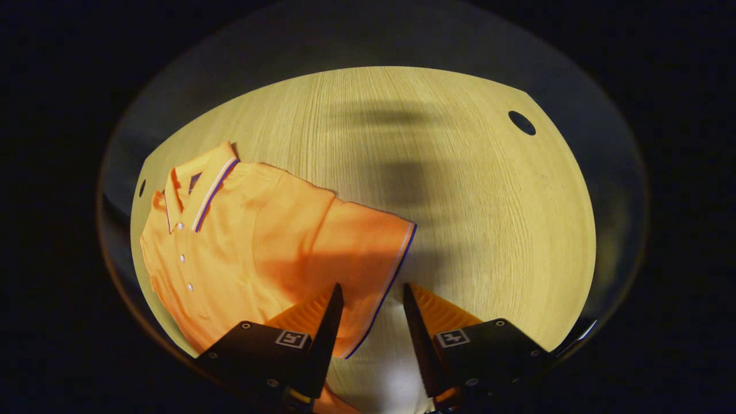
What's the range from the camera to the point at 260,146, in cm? 17.2
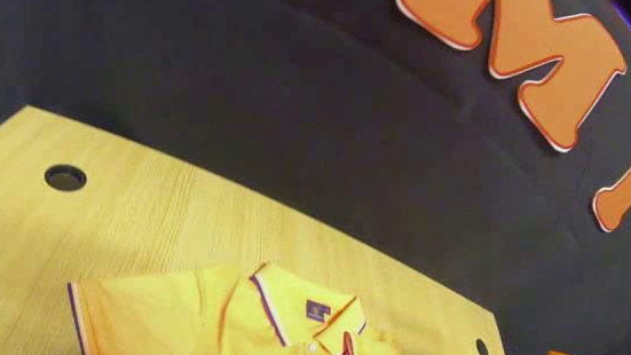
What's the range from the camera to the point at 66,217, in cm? 34.5
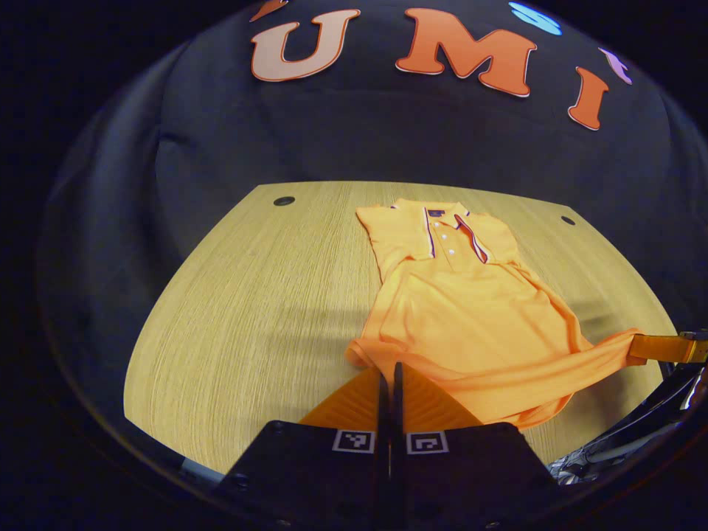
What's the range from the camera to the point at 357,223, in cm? 46.5
